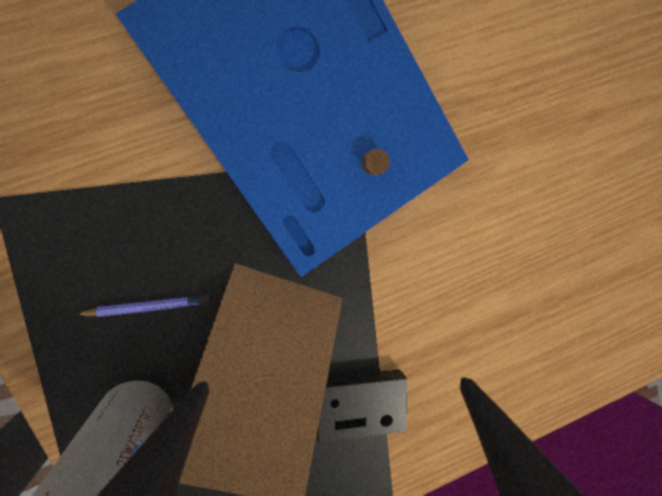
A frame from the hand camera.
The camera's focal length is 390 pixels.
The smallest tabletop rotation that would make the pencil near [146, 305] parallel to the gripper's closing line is 3°.
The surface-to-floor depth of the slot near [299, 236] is 0.3 inches.
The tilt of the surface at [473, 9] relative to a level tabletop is 0°.
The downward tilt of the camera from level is 76°.
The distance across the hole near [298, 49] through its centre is 1.1 inches.
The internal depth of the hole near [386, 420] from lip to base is 0.4 inches.
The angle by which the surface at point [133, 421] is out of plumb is 0°.
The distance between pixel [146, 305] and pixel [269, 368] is 4.0 inches.
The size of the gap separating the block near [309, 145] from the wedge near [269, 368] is 0.4 inches.
